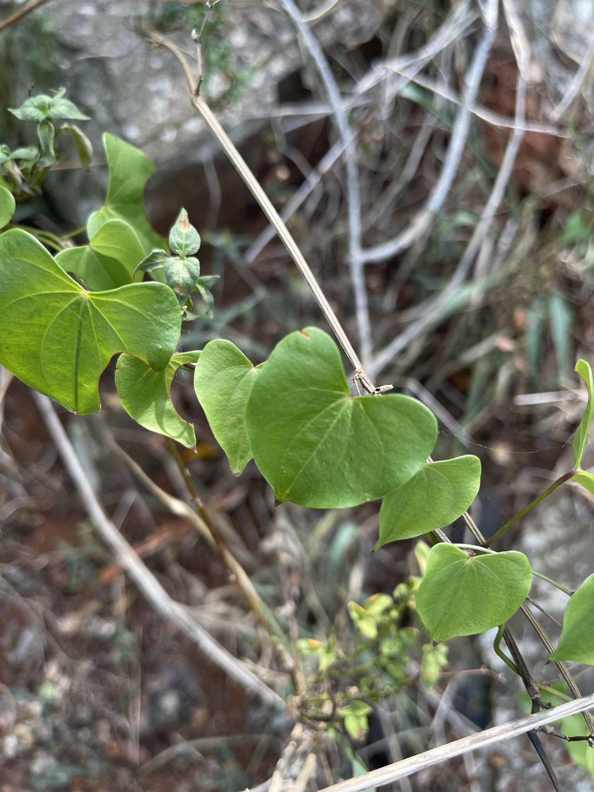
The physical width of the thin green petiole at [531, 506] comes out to 0.2 cm.
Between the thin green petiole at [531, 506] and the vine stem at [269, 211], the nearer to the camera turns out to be the thin green petiole.
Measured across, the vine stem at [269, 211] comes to 0.4 cm.
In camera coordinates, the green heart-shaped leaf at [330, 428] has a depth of 21.7 cm.
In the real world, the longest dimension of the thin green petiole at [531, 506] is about 3.7 cm.
